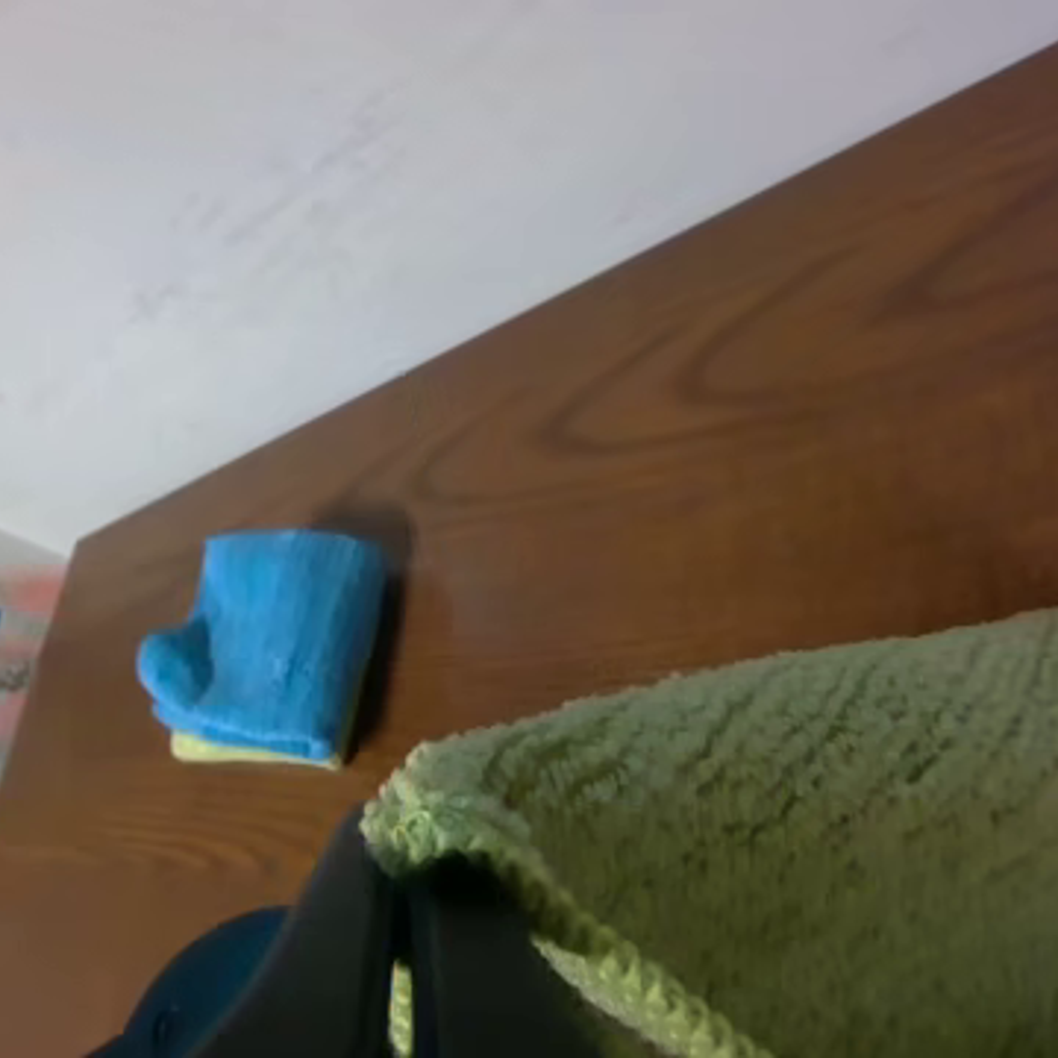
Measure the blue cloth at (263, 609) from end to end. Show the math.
True size ≈ 13.2 cm
Edges: (234, 744), (281, 532)
Size in pixels = √((281 − 234)² + (744 − 532)²) = 217 px
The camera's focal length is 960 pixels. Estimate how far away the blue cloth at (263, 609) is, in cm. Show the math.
Depth = focal length × true size / size in pixels = 960 × 13.2 / 217 = 58.4 cm
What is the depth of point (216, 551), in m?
0.645
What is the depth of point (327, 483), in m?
0.730
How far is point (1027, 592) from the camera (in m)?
0.328
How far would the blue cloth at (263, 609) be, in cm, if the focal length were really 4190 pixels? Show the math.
Depth = focal length × true size / size in pixels = 4190 × 13.2 / 217 = 254.9 cm
